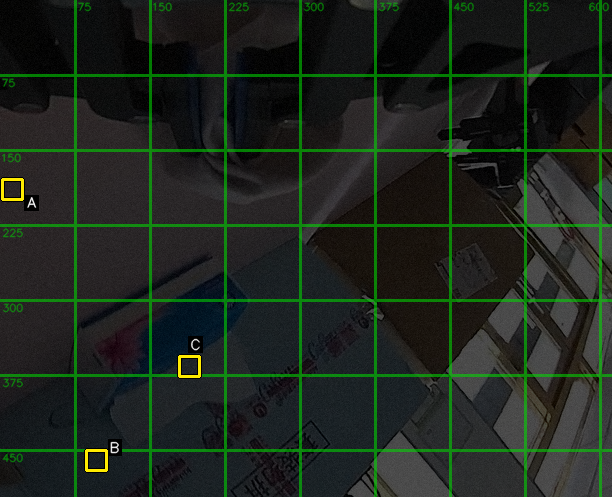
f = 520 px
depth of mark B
43.8 cm
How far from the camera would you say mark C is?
48.9 cm
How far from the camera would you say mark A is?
21.9 cm
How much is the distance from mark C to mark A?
30.7 cm
